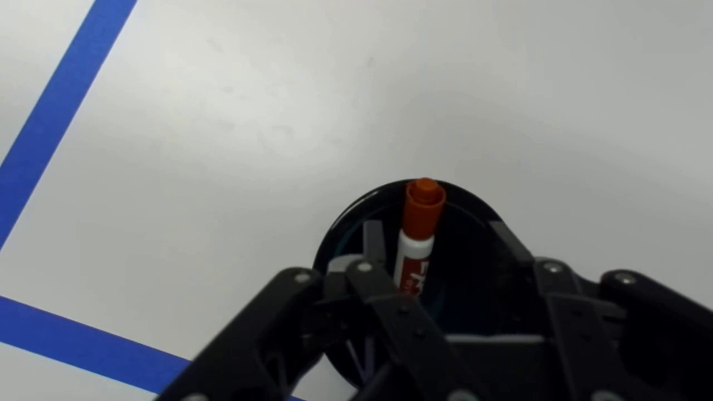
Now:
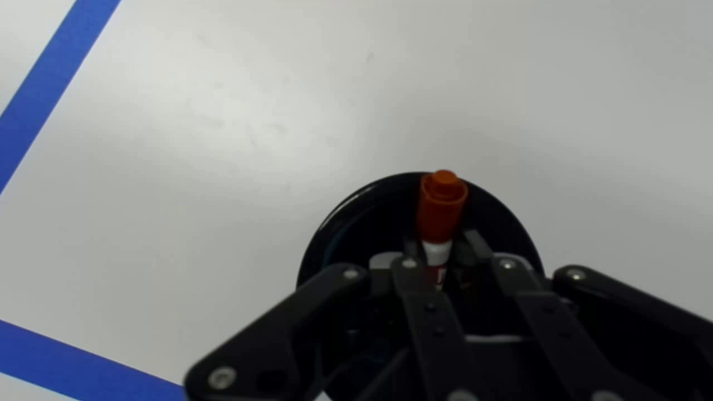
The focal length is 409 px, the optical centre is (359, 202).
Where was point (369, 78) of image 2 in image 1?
[370, 81]
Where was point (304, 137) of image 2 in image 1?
[310, 137]
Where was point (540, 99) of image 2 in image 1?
[531, 99]
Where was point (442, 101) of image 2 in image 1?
[439, 102]
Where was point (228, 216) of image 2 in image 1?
[240, 212]
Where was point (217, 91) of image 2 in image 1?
[228, 94]
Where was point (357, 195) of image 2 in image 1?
[363, 199]
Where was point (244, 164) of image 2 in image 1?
[255, 163]
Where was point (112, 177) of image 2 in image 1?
[132, 177]
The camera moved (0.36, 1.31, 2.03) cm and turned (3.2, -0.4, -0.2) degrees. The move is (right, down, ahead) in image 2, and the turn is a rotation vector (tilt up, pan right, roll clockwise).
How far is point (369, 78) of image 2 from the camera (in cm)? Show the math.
Same point in image 1: (370, 81)
Lens distortion: small
With the camera's turn undone = (370, 81) rotated by (-3.2, 0.4, 0.2) degrees = (373, 105)
Disparity in y = 105 - 78 = 27 px
Pixels from centre = 105 - 202 = -97 px
Depth = (focal length · move down - pixels from centre · move ahead) / disparity = (409 · 1.31 - (-97) · 2.03) / 27 = (535.79 - (-196.91)) / 27 = 732.7 / 27 = 27.1 cm
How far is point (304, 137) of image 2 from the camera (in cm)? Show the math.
Same point in image 1: (310, 137)
Lens distortion: small
With the camera's turn undone = (310, 137) rotated by (-3.2, 0.4, 0.2) degrees = (313, 160)
Disparity in y = 160 - 137 = 23 px
Pixels from centre = 160 - 202 = -42 px
Depth = (focal length · move down - pixels from centre · move ahead) / disparity = (409 · 1.31 - (-42) · 2.03) / 23 = (535.79 - (-85.26)) / 23 = 621.05 / 23 = 27.0 cm
